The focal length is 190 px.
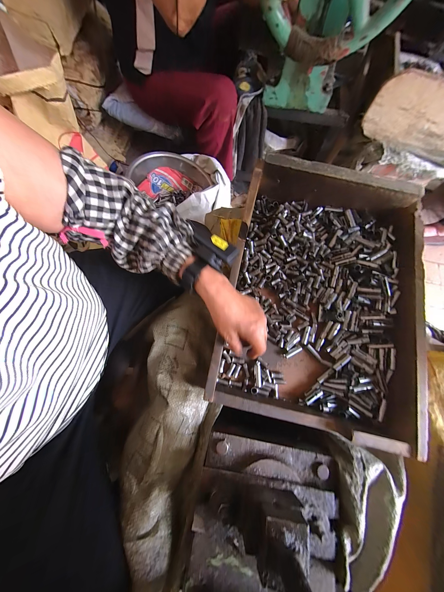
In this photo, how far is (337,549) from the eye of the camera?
26.6 cm

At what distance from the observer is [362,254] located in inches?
14.96

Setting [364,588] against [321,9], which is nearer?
[364,588]

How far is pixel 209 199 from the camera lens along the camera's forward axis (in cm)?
64.0

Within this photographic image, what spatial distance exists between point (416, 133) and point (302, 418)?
2.981 ft

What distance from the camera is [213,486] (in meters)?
0.279

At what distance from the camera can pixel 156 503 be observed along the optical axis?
300 mm

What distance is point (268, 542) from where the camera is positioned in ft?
0.709

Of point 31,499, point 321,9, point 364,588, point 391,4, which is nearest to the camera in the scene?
point 364,588

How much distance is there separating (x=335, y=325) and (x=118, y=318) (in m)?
0.434

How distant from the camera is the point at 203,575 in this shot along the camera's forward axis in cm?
26.3

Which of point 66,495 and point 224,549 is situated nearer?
point 224,549

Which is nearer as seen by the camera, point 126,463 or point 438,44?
point 126,463

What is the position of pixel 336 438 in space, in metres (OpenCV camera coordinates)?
(0.206, 0.257, 0.338)

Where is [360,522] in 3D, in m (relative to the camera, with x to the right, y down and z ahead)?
(0.197, 0.323, 0.267)

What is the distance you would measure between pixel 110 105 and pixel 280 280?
101.0 cm

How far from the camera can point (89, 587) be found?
25.3 centimetres

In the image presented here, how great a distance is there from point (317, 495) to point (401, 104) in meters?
0.990

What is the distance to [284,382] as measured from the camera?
36.0 centimetres

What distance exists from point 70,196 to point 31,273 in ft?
0.310

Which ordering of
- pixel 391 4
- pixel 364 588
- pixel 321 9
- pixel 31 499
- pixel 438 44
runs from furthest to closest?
pixel 438 44, pixel 321 9, pixel 391 4, pixel 31 499, pixel 364 588

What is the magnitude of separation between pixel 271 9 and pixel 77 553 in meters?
1.106

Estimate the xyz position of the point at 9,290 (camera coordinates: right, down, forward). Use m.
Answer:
(-0.196, -0.005, 0.173)
